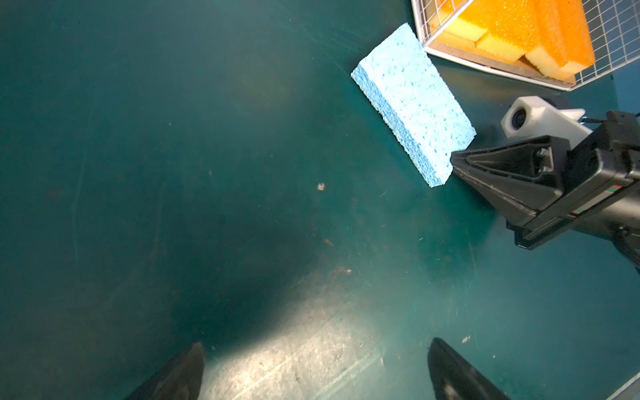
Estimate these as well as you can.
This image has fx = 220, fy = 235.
Question: Longest side of the light blue sponge — how long? No need to be exact.
Answer: It comes to about 11 centimetres.

